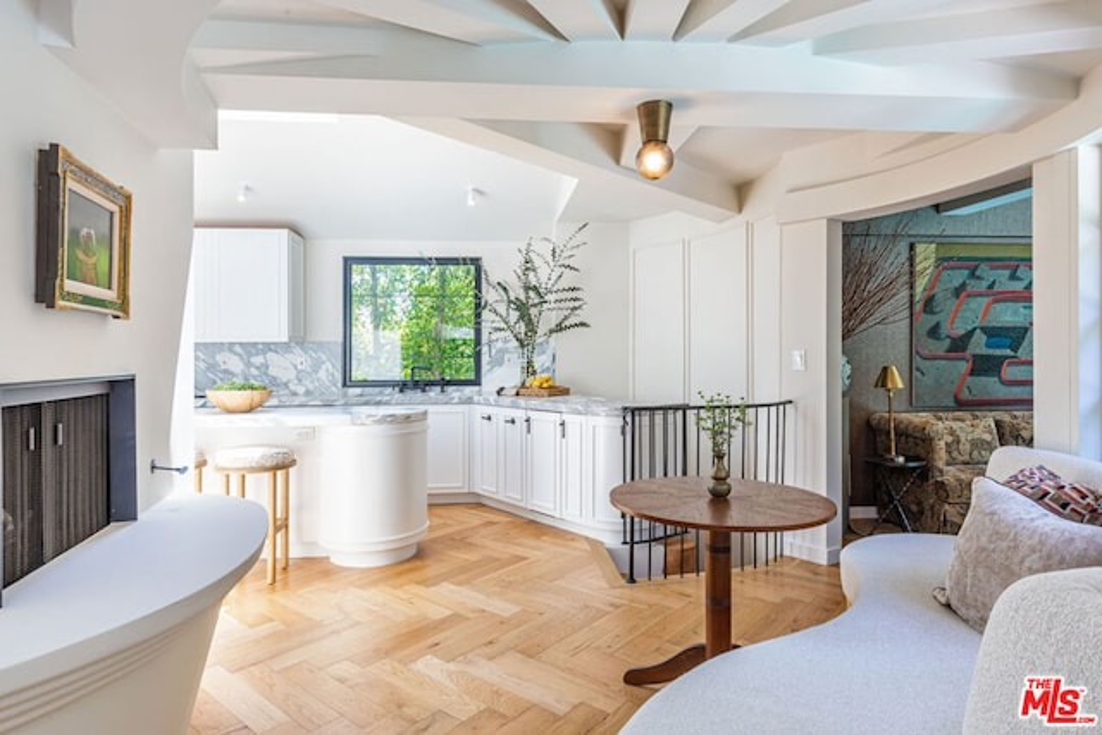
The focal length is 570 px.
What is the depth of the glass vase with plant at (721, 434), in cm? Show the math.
Endpoints: (724, 394), (716, 498)
Physical span ≈ 39.3 cm
Span in pixels = √((724 - 716)² + (498 - 394)²) = 104 px
Depth = focal length × physical span / span in pixels = 570 × 39.3 / 104 = 215.4 cm
